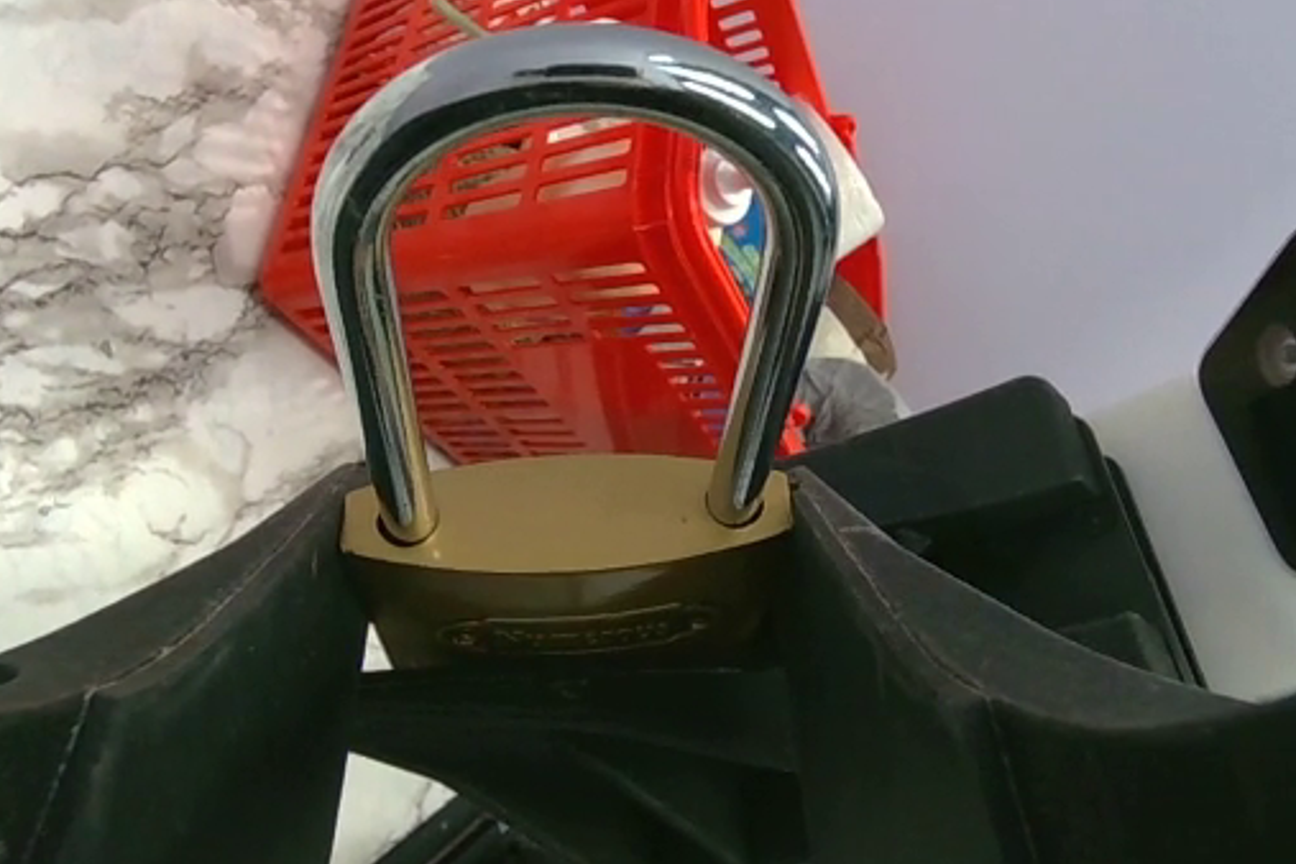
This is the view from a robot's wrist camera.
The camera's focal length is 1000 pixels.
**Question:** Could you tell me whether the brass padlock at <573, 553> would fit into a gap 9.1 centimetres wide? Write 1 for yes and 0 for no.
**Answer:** 1

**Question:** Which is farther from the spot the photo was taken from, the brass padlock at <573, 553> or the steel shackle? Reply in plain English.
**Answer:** Of the brass padlock at <573, 553> and the steel shackle, the one sitting further away is the brass padlock.

